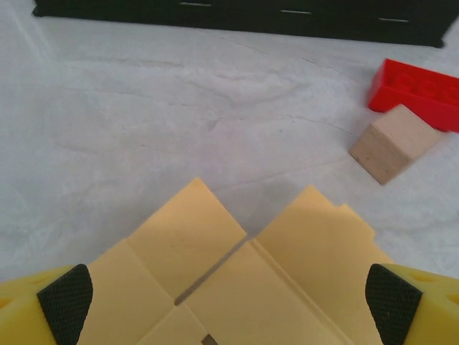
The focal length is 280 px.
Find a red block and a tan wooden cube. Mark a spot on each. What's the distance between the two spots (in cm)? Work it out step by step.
Red block: pixel (429, 93), depth: about 18.7 cm
Tan wooden cube: pixel (399, 136), depth: about 15.3 cm
Difference across the image: about 5.4 cm
Depth difference = 18.7 - 15.3 = 3.4 cm
Straight-line distance = sqrt(difference across the image^2 + depth difference^2) = sqrt(5.4^2 + 3.4^2) = 6.4 cm
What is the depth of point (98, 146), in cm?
17.4
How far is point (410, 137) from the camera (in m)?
0.154
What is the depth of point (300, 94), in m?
0.207
